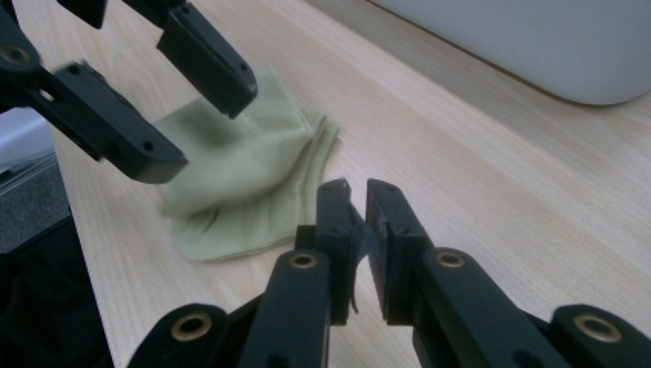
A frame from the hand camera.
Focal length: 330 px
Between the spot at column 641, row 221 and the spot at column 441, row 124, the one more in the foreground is the spot at column 641, row 221.
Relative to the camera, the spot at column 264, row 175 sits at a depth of 17.5cm.
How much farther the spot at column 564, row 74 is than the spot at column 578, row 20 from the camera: 2.1cm.
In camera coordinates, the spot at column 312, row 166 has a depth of 18.1cm.
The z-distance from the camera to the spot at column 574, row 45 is 14.7cm.
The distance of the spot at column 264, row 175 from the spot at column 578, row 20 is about 15.6cm.
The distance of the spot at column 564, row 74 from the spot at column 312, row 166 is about 13.2cm.
